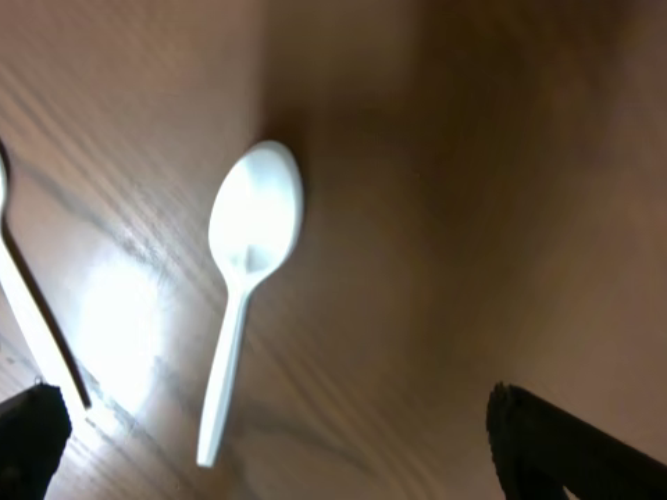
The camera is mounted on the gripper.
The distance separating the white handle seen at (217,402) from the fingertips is 13.9 centimeters.
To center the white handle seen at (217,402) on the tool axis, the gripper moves 2.6 centimeters to the left and 9.5 centimeters down.
